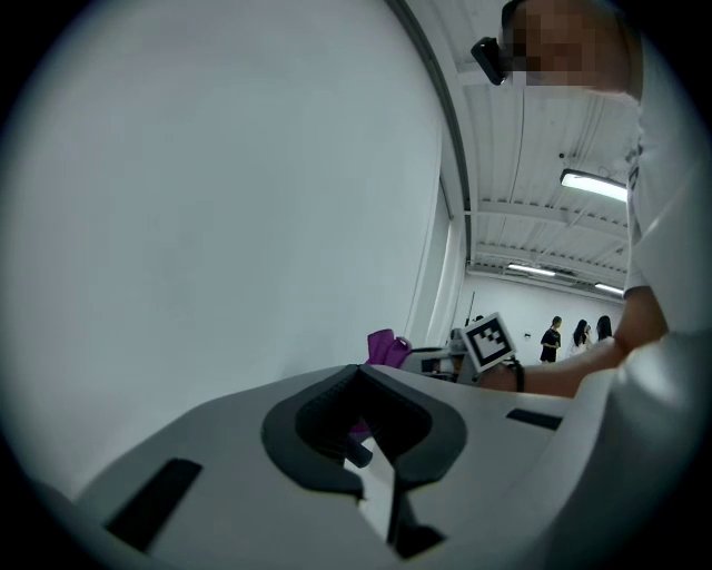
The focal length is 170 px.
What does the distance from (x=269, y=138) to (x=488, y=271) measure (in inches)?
244.39

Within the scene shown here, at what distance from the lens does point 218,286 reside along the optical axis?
0.172 metres

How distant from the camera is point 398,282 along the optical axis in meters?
0.608

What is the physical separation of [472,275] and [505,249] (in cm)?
142.6

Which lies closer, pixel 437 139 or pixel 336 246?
pixel 336 246

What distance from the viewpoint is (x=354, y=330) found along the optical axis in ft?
1.421

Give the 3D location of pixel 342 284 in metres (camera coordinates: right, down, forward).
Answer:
(-0.033, 0.000, 0.369)

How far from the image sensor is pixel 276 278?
239mm

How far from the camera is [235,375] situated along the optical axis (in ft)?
0.641

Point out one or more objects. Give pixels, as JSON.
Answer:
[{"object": "purple cloth", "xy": [385, 347]}]

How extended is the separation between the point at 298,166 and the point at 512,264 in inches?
230.32

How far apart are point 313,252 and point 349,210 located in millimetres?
133

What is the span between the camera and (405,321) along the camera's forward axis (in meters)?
0.742

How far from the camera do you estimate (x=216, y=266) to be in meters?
0.166

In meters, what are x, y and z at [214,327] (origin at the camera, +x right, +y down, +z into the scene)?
(-0.180, 0.055, 0.171)

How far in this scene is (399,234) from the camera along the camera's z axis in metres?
0.561

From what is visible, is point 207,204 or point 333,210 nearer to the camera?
point 207,204

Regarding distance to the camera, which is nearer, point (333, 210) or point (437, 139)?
point (333, 210)
